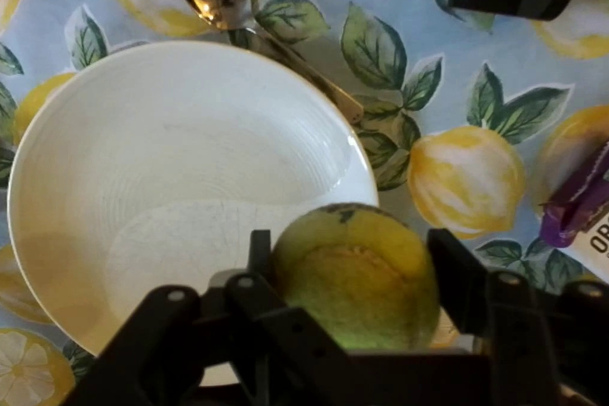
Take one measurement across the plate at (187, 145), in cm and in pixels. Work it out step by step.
Actual span ≈ 19.4 cm
Edge pixels: (15, 252), (317, 90)
Span in the image = √((317 - 15)² + (252 - 90)²) = 343 px
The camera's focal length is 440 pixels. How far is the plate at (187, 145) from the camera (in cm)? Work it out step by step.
Depth = focal length × actual span / span in the image = 440 × 19.4 / 343 = 24.9 cm
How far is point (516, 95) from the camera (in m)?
0.264
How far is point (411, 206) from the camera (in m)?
0.286
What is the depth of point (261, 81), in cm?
23.3
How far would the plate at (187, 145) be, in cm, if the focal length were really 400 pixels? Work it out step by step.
Depth = focal length × actual span / span in the image = 400 × 19.4 / 343 = 22.6 cm
